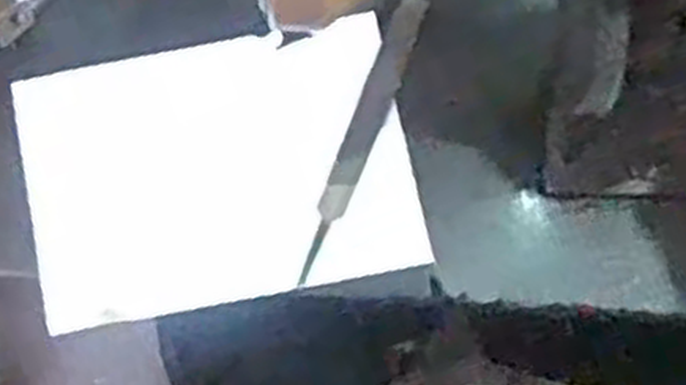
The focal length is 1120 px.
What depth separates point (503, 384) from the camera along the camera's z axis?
604 millimetres

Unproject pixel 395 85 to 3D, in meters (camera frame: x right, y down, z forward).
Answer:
(0.022, -0.045, 0.479)

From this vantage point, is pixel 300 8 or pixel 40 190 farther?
pixel 40 190

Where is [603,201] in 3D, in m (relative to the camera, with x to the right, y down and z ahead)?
(0.107, 0.003, 0.481)

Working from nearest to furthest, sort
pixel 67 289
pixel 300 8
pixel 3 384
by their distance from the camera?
pixel 300 8, pixel 67 289, pixel 3 384

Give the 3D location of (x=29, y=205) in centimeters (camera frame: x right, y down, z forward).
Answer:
(-13.3, 0.6, 46.6)

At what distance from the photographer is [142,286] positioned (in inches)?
18.16

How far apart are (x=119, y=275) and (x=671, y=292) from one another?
228mm

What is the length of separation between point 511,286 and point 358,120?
3.66 inches

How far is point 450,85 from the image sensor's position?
48.1 centimetres

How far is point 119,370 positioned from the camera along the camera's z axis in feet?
3.396

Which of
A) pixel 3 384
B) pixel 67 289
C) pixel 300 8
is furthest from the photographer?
pixel 3 384

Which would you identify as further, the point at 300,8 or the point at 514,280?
the point at 514,280

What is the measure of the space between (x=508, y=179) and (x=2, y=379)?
671mm

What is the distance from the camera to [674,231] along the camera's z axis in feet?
1.573

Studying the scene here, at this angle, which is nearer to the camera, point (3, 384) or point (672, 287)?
point (672, 287)

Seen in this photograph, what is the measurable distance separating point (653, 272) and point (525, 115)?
82mm

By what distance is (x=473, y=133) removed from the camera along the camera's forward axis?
1.575 feet

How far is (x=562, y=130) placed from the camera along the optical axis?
483 millimetres

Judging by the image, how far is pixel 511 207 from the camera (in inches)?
18.85

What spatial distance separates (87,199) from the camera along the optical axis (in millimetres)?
471

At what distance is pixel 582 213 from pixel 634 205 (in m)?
0.021

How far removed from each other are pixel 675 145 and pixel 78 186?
251 mm
